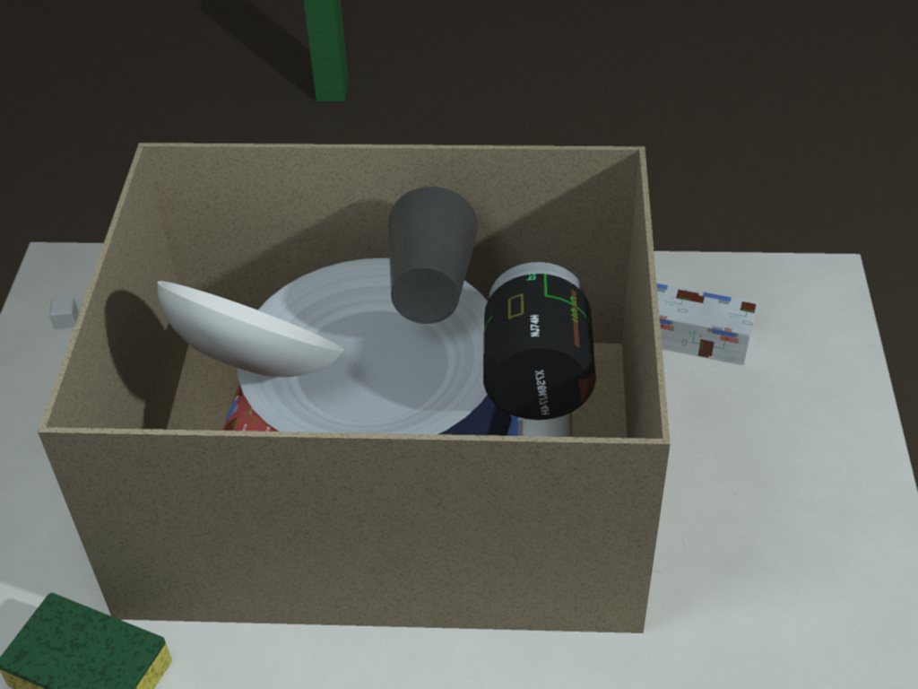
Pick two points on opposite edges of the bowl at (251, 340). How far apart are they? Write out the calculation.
Real size ≈ 12.2 cm
Opposite edges: (160, 307), (324, 367)
Size in the image = √((324 - 160)² + (367 - 307)²) = 175 px
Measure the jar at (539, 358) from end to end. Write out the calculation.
Real size ≈ 11.6 cm
Opposite edges: (539, 262), (539, 419)
Size in the image = 419 - 262 = 157 px
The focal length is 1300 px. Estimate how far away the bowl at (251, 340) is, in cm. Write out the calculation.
Depth = focal length · real size / size in the image = 1300 · 12.2 / 175 = 90.6 cm
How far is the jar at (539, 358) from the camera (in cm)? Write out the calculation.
Depth = focal length · real size / size in the image = 1300 · 11.6 / 157 = 96.1 cm
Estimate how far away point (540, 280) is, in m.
0.937
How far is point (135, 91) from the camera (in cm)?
279.9
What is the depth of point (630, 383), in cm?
106.6
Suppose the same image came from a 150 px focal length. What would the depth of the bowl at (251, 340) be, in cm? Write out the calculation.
Depth = focal length · real size / size in the image = 150 · 12.2 / 175 = 10.5 cm
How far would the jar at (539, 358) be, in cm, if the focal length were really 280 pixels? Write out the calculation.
Depth = focal length · real size / size in the image = 280 · 11.6 / 157 = 20.7 cm
